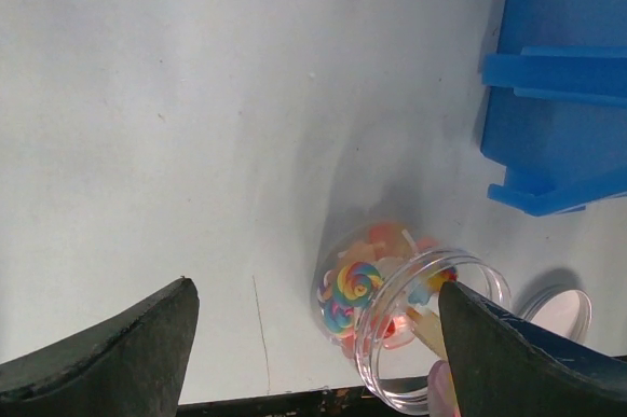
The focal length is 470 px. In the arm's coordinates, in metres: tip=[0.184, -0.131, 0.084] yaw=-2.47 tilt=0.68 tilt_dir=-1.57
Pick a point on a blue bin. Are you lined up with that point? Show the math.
Blue bin: at (610, 68)
Spot straight below the gripper: (239, 218)
Offset right in the picture ≈ 0.133 m
Offset up in the picture ≈ 0.066 m
Picture right, in the arm's axes = (cos(yaw), sin(yaw)) = (cos(-2.47), sin(-2.47)) = (-0.783, -0.622)
Picture up, in the arm's axes = (-sin(yaw), cos(yaw)) = (0.622, -0.783)
Move = offset right * picture right + offset up * picture up = 0.133 * (-0.783, -0.622) + 0.066 * (0.622, -0.783) = (-0.063, -0.134) m
New position = tip + move = (0.184, -0.131) + (-0.063, -0.134) = (0.121, -0.265) m
Length of the move = sqrt((-0.063)^2 + (-0.134)^2) = 0.148 m
Lined up (within 0.02 m)? 0.148 >= 0.02, so no
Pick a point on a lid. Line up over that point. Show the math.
Lid: at (559, 309)
Spot straight below the gripper: (239, 218)
Offset right in the picture ≈ 0.252 m
Offset up in the picture ≈ -0.114 m
Picture right, in the arm's axes = (cos(yaw), sin(yaw)) = (cos(-2.47), sin(-2.47)) = (-0.783, -0.622)
Picture up, in the arm's axes = (-sin(yaw), cos(yaw)) = (0.622, -0.783)
Move = offset right * picture right + offset up * picture up = 0.252 * (-0.783, -0.622) + (-0.114) * (0.622, -0.783) = (-0.268, -0.067) m
New position = tip + move = (0.184, -0.131) + (-0.268, -0.067) = (-0.084, -0.198) m
Length of the move = sqrt((-0.268)^2 + (-0.067)^2) = 0.276 m
Lined up already (within 0.02 m)? 0.276 >= 0.02, so no
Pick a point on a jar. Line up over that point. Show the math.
Jar: at (384, 272)
Spot straight below the gripper: (239, 218)
Offset right in the picture ≈ 0.057 m
Offset up in the picture ≈ -0.023 m
Picture right, in the arm's axes = (cos(yaw), sin(yaw)) = (cos(-2.47), sin(-2.47)) = (-0.783, -0.622)
Picture up, in the arm's axes = (-sin(yaw), cos(yaw)) = (0.622, -0.783)
Move = offset right * picture right + offset up * picture up = 0.057 * (-0.783, -0.622) + (-0.023) * (0.622, -0.783) = (-0.059, -0.017) m
New position = tip + move = (0.184, -0.131) + (-0.059, -0.017) = (0.125, -0.148) m
Length of the move = sqrt((-0.059)^2 + (-0.017)^2) = 0.061 m
Lined up already (within 0.02 m)? 0.061 >= 0.02, so no
